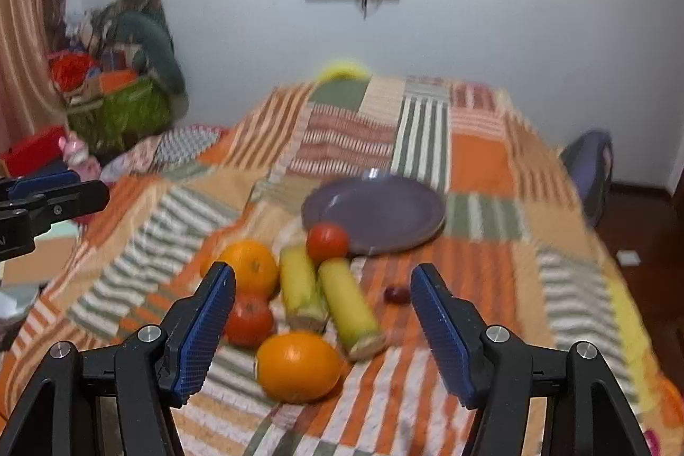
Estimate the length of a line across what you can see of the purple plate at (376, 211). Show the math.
Physical size ≈ 19.1 cm
Opposite edges: (302, 222), (446, 204)
Size in pixels = √((446 − 302)² + (222 − 204)²) = 145 px
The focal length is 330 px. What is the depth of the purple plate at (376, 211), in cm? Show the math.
Distance from the camera = focal length × physical size / size in pixels = 330 × 19.1 / 145 = 43.5 cm
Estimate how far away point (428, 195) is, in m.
0.440
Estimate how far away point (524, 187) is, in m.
0.464
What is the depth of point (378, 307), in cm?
29.8
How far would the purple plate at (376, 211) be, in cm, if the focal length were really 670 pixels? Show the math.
Distance from the camera = focal length × physical size / size in pixels = 670 × 19.1 / 145 = 88.3 cm
